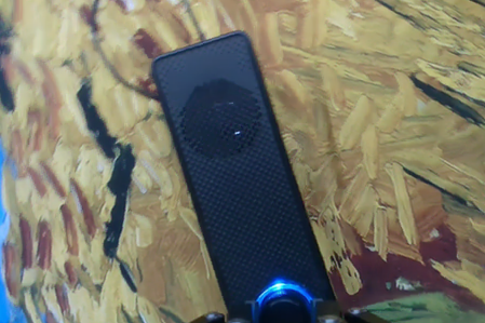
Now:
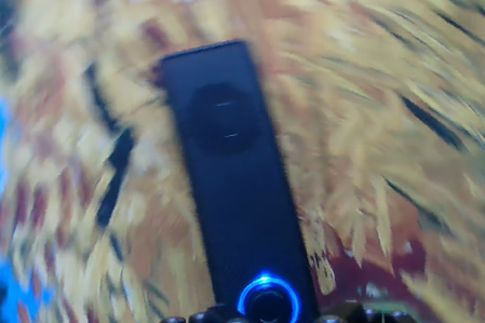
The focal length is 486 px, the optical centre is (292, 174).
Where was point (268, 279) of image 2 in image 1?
[281, 285]
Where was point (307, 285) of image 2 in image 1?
[324, 288]
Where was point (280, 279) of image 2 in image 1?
[294, 284]
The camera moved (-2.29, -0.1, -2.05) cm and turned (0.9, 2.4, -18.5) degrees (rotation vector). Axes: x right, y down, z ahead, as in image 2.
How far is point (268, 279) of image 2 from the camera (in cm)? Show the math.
Match in image 1: (281, 285)
Lens distortion: small
Corrected for the turn = (281, 285) rotated by (-0.9, -2.4, 18.5) degrees = (225, 281)
Disparity in x = 225 − 268 = -43 px
Pixels from centre = 225 − 292 = -67 px
Depth = (focal length × move right − pixels from centre × move ahead) / disparity = (486 × (-2.29) − (-67) × (-2.05)) / (-43) = (-1112.94 − 137.35) / (-43) = -1250.29 / (-43) = 29.1 cm
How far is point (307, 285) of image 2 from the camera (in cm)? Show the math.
Match in image 1: (324, 288)
Lens distortion: small
Corrected for the turn = (324, 288) rotated by (-0.9, -2.4, 18.5) degrees = (265, 297)
Disparity in x = 265 − 307 = -42 px
Pixels from centre = 265 − 292 = -27 px
Depth = (focal length × move right − pixels from centre × move ahead) / disparity = (486 × (-2.29) − (-27) × (-2.05)) / (-42) = (-1112.94 − 55.35) / (-42) = -1168.29 / (-42) = 27.8 cm
